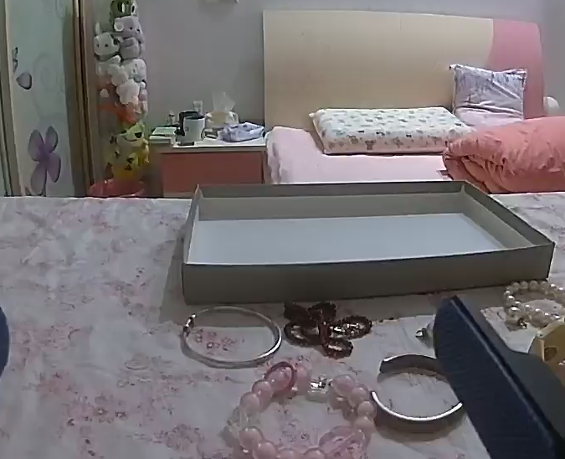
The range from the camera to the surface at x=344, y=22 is 227 cm.
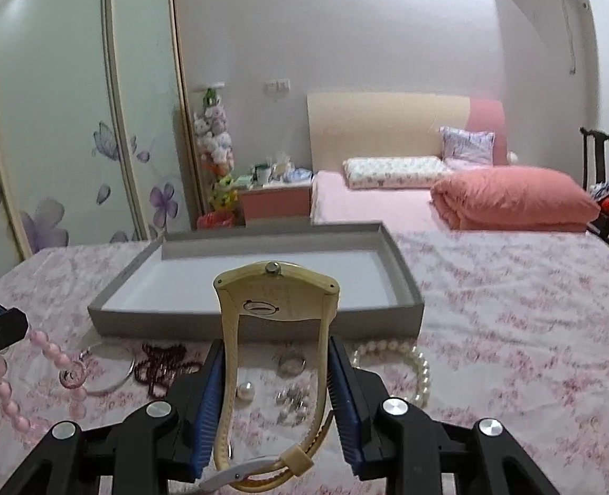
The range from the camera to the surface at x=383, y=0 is 178 cm.
